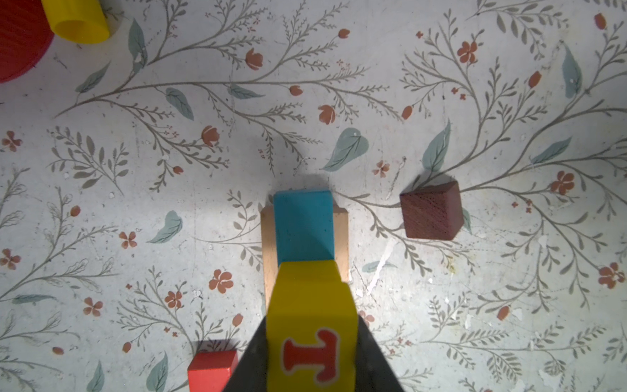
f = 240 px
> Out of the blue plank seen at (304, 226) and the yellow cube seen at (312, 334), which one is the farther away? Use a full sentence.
Of the blue plank seen at (304, 226) and the yellow cube seen at (312, 334), the one farther from the camera is the blue plank.
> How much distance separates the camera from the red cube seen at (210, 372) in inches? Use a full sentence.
The red cube seen at (210, 372) sits 6.4 in from the camera.
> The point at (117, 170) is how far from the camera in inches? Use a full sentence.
The distance between the lens and the point at (117, 170) is 6.2 in.
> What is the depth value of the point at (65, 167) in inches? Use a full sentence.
Measured from the camera, the point at (65, 167) is 6.2 in away.
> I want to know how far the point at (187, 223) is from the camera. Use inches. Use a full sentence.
The point at (187, 223) lies at roughly 6.5 in from the camera.
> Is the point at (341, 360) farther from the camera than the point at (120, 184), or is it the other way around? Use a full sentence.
Given the point at (341, 360) and the point at (120, 184), the farther one from the lens is the point at (120, 184).
